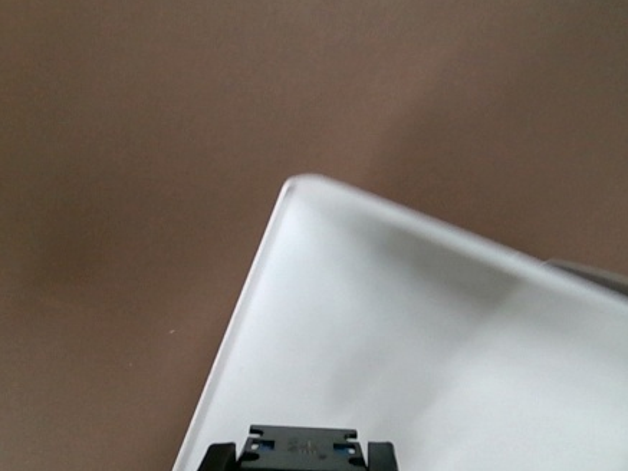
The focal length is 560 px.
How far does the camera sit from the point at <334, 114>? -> 35.9 cm
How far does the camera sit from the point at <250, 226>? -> 36.5 cm
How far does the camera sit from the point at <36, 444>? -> 37.3 cm
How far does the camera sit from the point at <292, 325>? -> 27.6 cm
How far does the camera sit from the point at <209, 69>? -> 35.2 cm
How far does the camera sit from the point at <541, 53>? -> 36.2 cm
